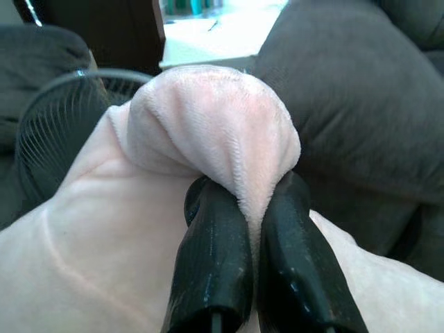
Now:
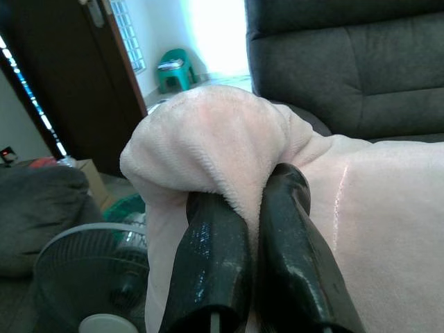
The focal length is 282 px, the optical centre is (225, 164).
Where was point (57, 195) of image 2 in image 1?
[50, 57]
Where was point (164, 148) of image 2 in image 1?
moved
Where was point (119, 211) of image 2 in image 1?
hidden
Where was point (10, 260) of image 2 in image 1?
out of view
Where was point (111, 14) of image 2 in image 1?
out of view
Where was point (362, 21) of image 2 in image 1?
out of view
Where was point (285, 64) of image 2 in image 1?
out of view
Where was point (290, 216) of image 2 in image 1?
on the gripper
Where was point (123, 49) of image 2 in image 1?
out of view
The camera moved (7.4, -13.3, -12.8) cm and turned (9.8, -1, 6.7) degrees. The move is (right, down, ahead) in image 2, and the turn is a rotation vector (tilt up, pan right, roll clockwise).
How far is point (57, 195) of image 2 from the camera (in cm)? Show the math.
Match in image 1: (50, 57)
Lens distortion: small
With the camera's turn undone = (50, 57) rotated by (-9.8, 1, -6.7) degrees = (56, 129)
Shift in y = 129 - 195 = -66 px
Pixels from centre = 129 - 164 = -35 px
Depth = (focal length · move down - pixels from centre · move ahead) / shift = (282 · (-13.3) - (-35) · (-12.8)) / (-66) = (-3750.6 - 448) / (-66) = -4198.6 / (-66) = 63.6 cm
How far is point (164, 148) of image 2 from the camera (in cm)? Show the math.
Match in image 1: it moved, so can't triangulate
Depth ≈ 7.8 cm
